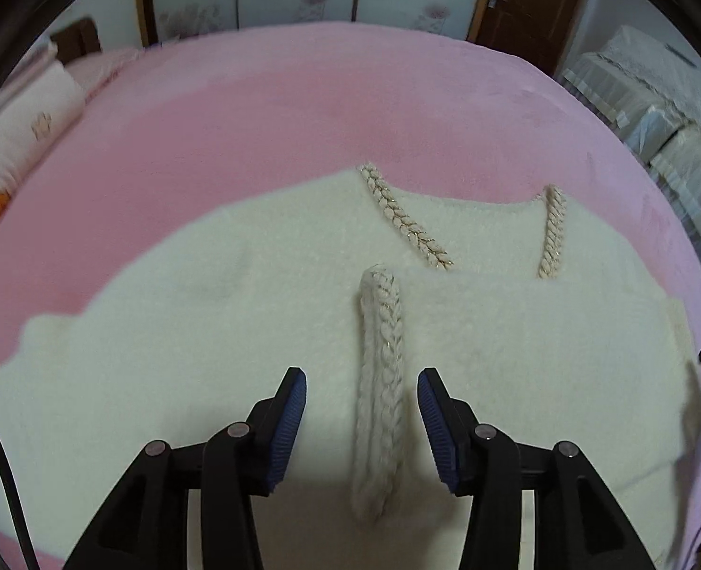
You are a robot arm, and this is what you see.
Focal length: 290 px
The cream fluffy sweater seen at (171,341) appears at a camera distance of 141 millimeters.
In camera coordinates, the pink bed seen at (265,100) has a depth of 321 millimeters.
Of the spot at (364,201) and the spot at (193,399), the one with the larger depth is the spot at (364,201).
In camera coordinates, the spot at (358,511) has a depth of 106 millimeters.
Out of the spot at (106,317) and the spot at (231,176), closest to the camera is the spot at (106,317).
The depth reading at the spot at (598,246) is 201 millimeters.
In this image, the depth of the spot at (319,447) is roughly 122 millimeters.
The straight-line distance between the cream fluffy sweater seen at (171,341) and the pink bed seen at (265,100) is 331 millimeters.
